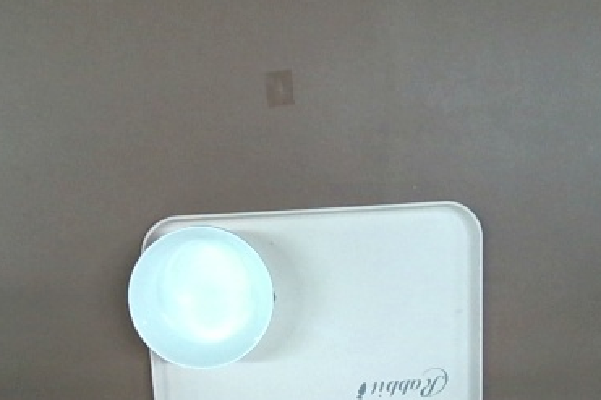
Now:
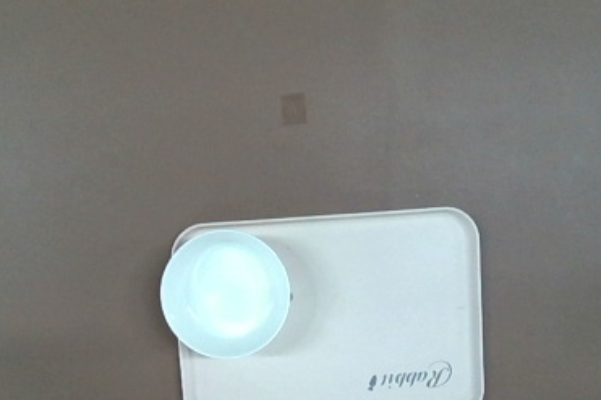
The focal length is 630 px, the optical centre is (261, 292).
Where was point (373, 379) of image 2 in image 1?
[362, 387]
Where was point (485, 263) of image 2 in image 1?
[487, 262]
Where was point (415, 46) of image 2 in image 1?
[417, 18]
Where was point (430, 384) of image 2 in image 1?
[423, 393]
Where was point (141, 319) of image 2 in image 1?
[109, 322]
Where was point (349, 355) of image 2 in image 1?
[337, 361]
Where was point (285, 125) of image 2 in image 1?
[270, 107]
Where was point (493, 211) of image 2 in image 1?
[497, 206]
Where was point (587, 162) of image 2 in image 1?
out of view
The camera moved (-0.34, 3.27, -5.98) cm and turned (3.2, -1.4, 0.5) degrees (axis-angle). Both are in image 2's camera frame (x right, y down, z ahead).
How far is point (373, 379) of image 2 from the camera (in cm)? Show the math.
In image 1: (362, 387)
Lens distortion: small
Without the rotation = (362, 387) rotated by (-3.2, 1.4, -0.5) degrees = (380, 423)
Shift in y = 423 - 379 = 44 px
Pixels from centre = 423 - 292 = 131 px
Depth = (focal length * move down - pixels from centre * move ahead) / shift = (630 * 3.27 - 131 * (-5.98)) / 44 = (2060.1 - (-783.38)) / 44 = 2843.48 / 44 = 64.6 cm
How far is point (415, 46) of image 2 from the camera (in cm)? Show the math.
In image 1: (417, 18)
Lens distortion: small
Without the rotation = (417, 18) rotated by (-3.2, 1.4, -0.5) degrees = (428, 56)
Shift in x = 428 - 415 = 13 px
Pixels from centre = 428 - 261 = 167 px
Depth = (focal length * move right - pixels from centre * move ahead) / shift = (630 * (-0.34) - 167 * (-5.98)) / 13 = (-214.2 - (-998.66)) / 13 = 784.46 / 13 = 60.3 cm
